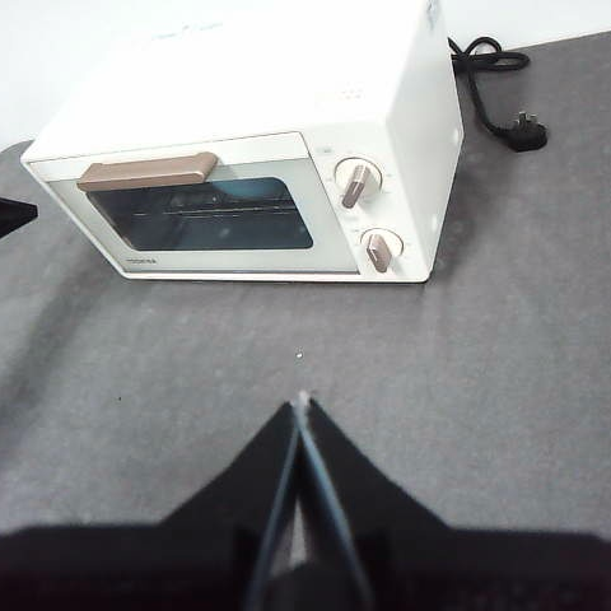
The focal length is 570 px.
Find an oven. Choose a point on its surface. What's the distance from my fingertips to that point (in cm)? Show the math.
Where the fingertips would meet: pixel (303, 414), depth ≈ 13.4 cm
Oven: pixel (270, 89), depth ≈ 45.2 cm
Forward = object depth − fingertip depth = 45.2 − 13.4 = 31.8 cm
Right of the fingertips ≈ -2.6 cm
Down from the fingertips ≈ -19.4 cm
Total distance = √(forward² + right² + down²) = √(31.8² + (-2.6)² + (-19.4)²) = 37.3 cm
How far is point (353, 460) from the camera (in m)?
0.100
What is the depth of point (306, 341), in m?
0.549
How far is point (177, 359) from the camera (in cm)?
59.1
